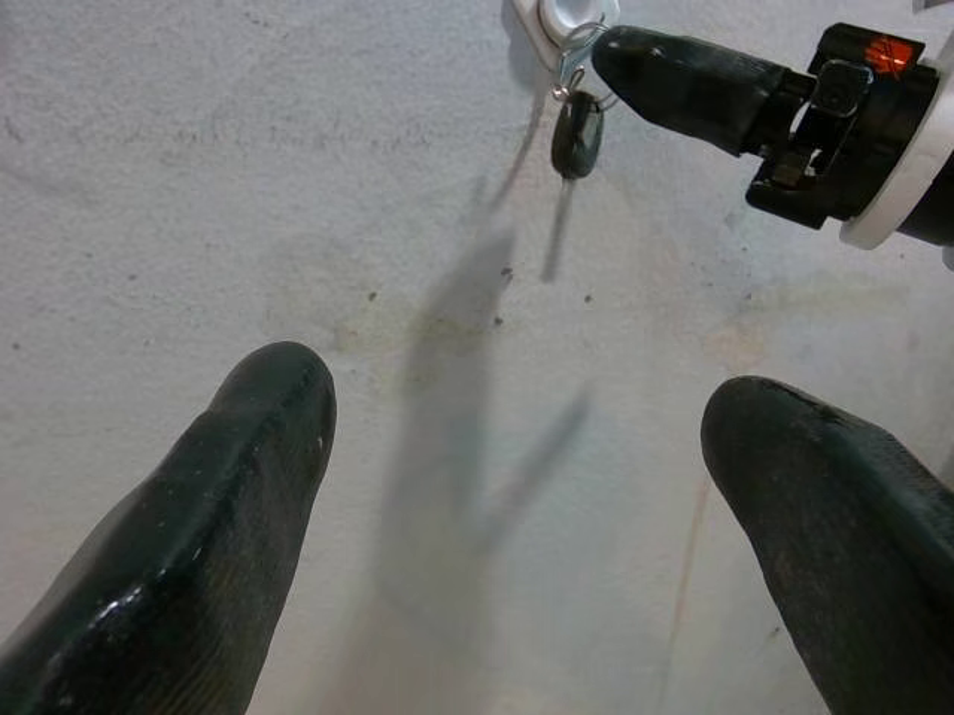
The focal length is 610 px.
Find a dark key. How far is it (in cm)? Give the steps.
Location: (576, 137)
Edge pixels: (567, 179), (588, 94)
Size in the image = √((588 - 567)² + (179 - 94)²) = 88 px
Physical size ≈ 3.6 cm
Distance = focal length · physical size / size in the image = 610 · 3.6 / 88 = 25.0 cm
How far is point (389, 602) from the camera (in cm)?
35.5
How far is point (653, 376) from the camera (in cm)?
36.3
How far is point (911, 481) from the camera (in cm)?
6.6
